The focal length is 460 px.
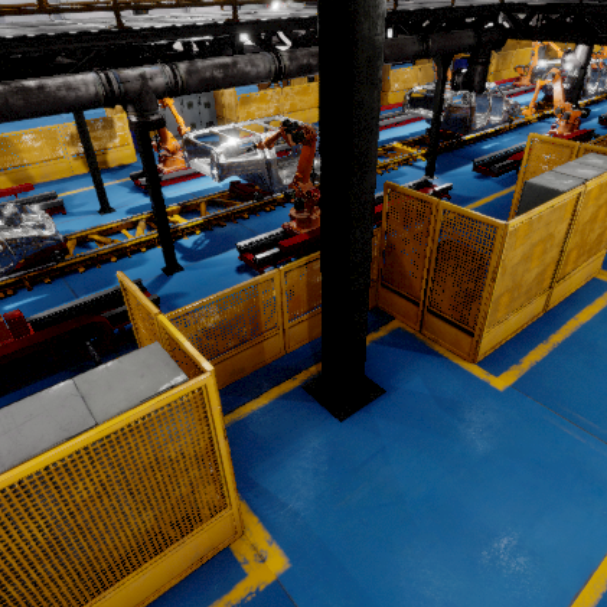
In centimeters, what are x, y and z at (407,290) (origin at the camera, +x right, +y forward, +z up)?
(167, 735, 21)

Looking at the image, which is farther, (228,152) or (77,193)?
(77,193)

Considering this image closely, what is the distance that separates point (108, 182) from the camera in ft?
45.2

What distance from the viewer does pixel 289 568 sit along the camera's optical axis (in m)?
4.50

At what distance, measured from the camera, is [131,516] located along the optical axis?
3.85m

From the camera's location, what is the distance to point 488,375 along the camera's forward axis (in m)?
6.58

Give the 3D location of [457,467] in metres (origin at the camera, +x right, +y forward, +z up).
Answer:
(1.81, 5.35, -1.92)

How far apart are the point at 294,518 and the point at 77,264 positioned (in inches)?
281

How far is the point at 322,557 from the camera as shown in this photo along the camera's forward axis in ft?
15.0

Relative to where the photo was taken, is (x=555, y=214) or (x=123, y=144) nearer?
(x=555, y=214)

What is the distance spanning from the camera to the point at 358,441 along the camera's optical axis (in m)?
5.71

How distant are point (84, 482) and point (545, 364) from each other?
243 inches

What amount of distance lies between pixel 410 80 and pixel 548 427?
65.1 feet

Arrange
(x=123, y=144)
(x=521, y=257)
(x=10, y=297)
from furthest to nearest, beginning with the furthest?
(x=123, y=144) → (x=10, y=297) → (x=521, y=257)

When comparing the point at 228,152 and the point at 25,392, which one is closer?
the point at 25,392

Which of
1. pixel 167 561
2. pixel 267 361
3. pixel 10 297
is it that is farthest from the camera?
pixel 10 297

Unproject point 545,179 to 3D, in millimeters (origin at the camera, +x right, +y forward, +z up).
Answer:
(3650, 6853, 1864)

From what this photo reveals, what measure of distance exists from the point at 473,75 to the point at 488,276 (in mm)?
8380

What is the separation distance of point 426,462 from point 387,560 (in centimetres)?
128

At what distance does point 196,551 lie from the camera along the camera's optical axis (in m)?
4.46

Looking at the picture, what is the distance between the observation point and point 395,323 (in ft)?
25.1

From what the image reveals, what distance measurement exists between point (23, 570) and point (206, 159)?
10.1 metres

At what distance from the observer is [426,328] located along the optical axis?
288 inches
